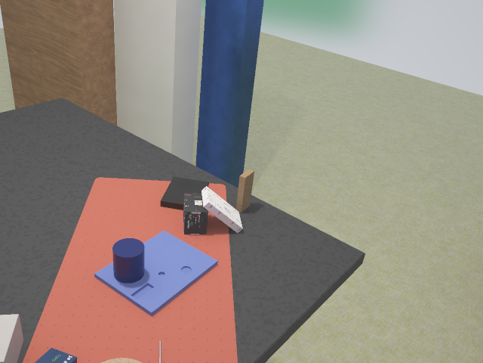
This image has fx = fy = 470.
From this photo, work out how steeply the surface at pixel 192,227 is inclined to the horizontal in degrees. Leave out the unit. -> 90
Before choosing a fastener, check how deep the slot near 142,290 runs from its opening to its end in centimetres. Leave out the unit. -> 0.5
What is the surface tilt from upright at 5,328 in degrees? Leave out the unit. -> 90
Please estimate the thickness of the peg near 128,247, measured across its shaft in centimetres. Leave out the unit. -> 5.2
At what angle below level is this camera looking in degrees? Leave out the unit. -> 30
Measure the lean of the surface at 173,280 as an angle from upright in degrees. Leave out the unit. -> 90
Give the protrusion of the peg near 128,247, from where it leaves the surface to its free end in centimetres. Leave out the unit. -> 5.5
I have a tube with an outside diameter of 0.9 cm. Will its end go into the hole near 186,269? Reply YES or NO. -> YES
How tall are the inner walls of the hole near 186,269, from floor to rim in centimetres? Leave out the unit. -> 0.3
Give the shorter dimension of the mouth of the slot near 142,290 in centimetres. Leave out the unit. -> 1.5
